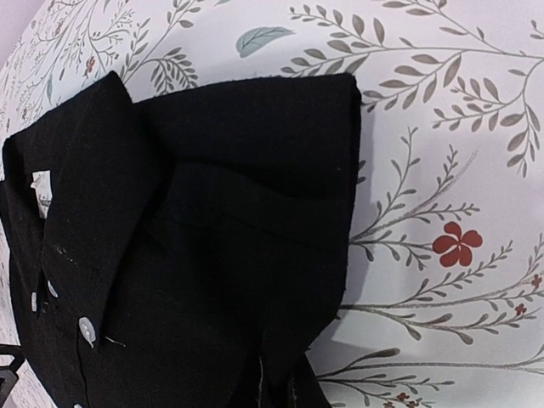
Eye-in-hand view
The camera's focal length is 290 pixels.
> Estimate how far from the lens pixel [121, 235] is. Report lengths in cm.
Depth: 9.1 centimetres.
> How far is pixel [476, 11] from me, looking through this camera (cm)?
6.5 centimetres or so.
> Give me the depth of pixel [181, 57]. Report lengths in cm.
It's 11.3 centimetres away.
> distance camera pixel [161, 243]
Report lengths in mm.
Roughly 94 millimetres.
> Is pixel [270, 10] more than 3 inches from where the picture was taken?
Yep.
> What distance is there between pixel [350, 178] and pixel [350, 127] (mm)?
roughly 15 millimetres
